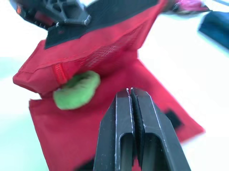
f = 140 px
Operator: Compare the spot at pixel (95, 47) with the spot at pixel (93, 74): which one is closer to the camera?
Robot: the spot at pixel (95, 47)
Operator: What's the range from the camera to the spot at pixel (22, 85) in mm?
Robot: about 161 mm
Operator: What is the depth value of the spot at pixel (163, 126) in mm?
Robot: about 61 mm
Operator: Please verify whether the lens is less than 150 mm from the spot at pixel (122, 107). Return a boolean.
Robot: true
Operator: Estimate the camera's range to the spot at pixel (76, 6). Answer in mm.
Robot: about 138 mm
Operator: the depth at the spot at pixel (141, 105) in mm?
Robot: about 69 mm
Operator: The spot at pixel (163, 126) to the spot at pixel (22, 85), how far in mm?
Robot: about 165 mm
